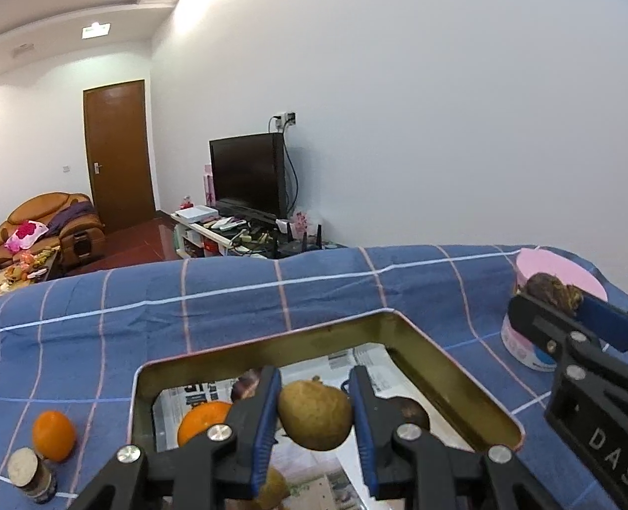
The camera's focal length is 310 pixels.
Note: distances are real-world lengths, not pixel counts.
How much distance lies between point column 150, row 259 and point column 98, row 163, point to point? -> 192 cm.
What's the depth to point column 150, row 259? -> 256 cm.
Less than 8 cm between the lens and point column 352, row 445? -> No.
